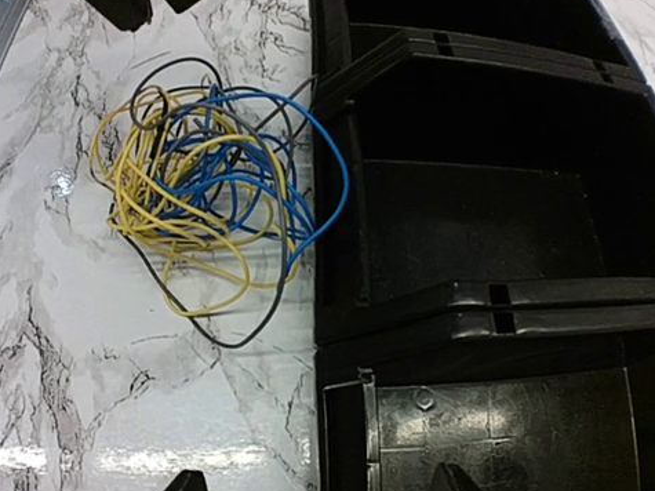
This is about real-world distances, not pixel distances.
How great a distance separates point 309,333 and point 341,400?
5.4 centimetres

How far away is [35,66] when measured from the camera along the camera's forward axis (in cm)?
27.7

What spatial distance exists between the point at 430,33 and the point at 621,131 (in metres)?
0.122

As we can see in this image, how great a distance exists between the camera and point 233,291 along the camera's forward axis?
221 mm

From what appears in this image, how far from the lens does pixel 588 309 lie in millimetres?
146

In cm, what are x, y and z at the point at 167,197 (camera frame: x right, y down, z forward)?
(-6.4, -1.9, 18.4)

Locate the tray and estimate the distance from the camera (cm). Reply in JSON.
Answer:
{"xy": [495, 295], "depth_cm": 14.5}

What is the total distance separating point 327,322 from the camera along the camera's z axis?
180mm

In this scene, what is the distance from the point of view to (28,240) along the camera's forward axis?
0.725ft

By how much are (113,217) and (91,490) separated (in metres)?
0.135

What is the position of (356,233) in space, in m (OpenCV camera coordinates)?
(0.012, -0.005, 0.189)

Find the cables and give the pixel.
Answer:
(197, 188)

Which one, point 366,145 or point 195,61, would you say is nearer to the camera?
point 366,145

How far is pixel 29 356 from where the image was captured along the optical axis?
195mm

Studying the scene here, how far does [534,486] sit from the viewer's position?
7.39 inches

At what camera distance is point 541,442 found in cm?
19.7

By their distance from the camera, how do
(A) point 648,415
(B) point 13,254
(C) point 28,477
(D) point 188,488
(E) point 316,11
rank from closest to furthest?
(D) point 188,488
(C) point 28,477
(A) point 648,415
(B) point 13,254
(E) point 316,11

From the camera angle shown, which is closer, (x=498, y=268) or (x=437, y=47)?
(x=437, y=47)

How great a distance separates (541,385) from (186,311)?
17.3cm
